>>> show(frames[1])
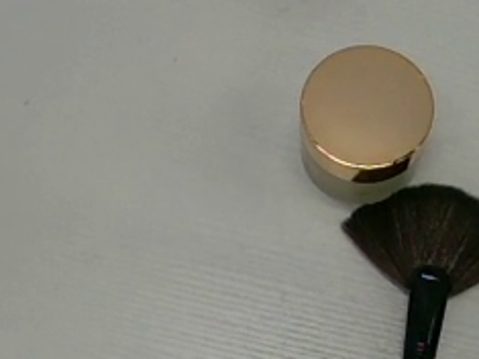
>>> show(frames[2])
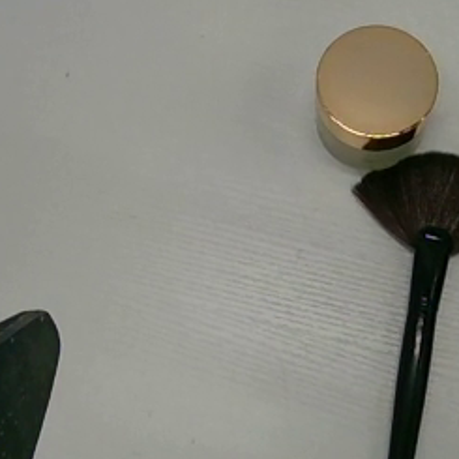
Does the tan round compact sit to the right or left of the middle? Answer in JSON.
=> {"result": "right"}
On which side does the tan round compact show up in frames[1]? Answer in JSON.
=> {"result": "right"}
